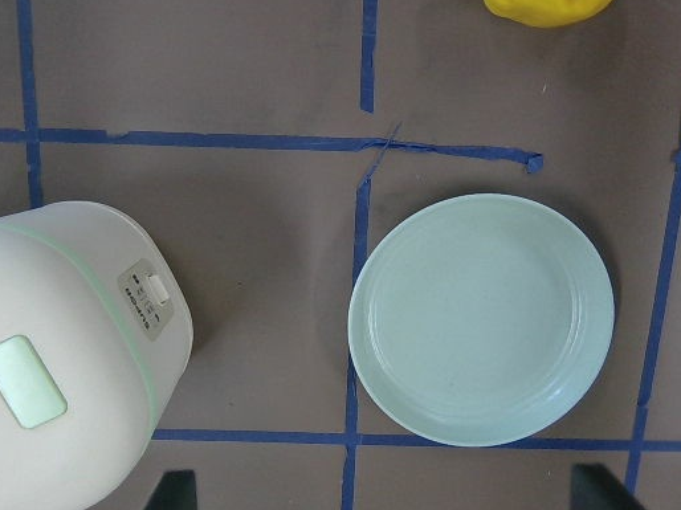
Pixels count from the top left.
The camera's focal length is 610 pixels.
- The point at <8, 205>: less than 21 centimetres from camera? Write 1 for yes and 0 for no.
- 0
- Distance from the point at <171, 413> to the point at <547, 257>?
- ~32.3 centimetres
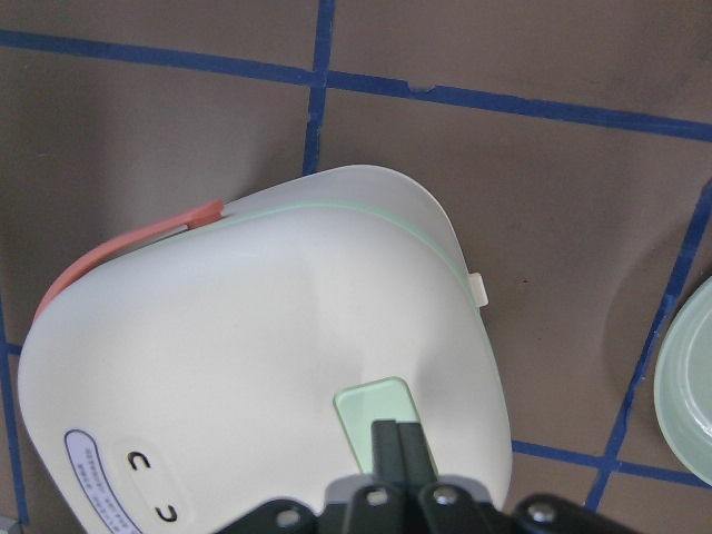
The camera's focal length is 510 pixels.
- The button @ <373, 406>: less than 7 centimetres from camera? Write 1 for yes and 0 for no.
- 0
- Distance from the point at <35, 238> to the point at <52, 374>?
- ~24.6 centimetres
